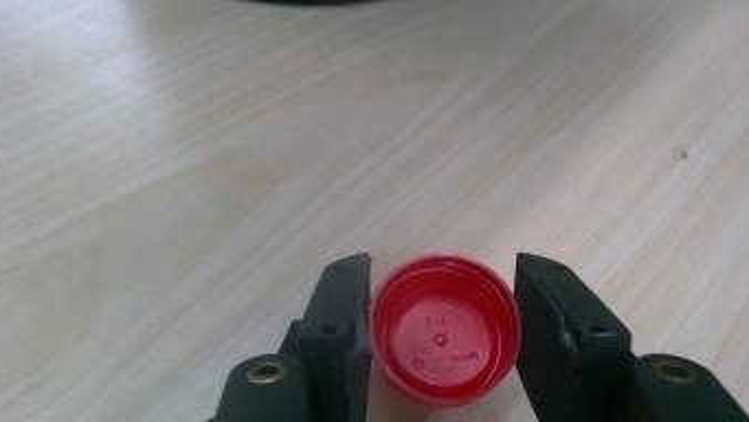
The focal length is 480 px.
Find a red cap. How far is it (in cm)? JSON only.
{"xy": [444, 306], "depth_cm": 9.6}
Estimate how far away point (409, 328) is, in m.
0.10
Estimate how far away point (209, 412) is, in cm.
11.4
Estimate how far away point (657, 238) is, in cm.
15.8
